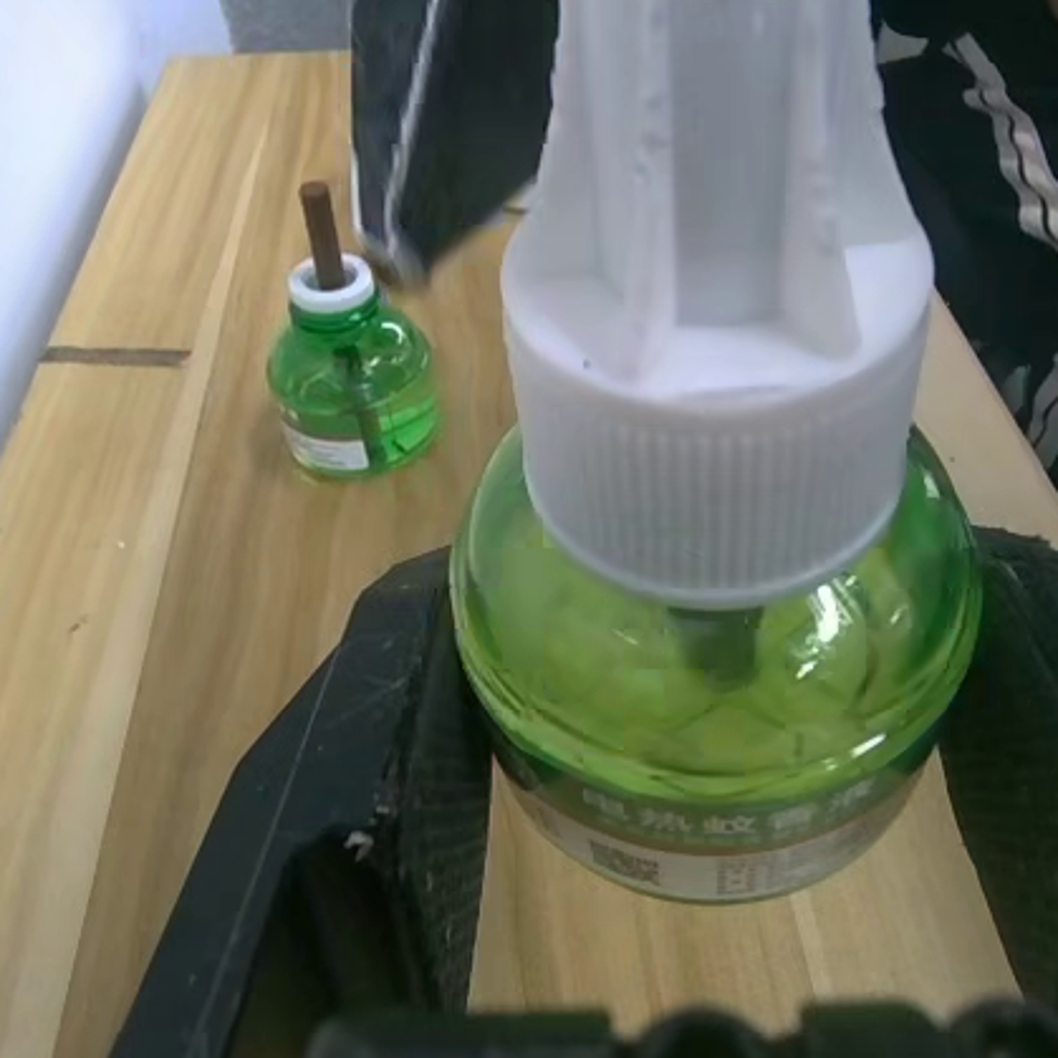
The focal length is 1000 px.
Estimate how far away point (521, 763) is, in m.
0.075
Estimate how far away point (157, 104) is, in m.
0.430
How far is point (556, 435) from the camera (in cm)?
6.3
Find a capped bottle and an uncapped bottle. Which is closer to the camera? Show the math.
Capped bottle: at (710, 662), depth ≈ 6.8 cm
Uncapped bottle: at (349, 367), depth ≈ 25.8 cm
Compare the depths: 6.8 < 25.8
Closer to the camera: capped bottle
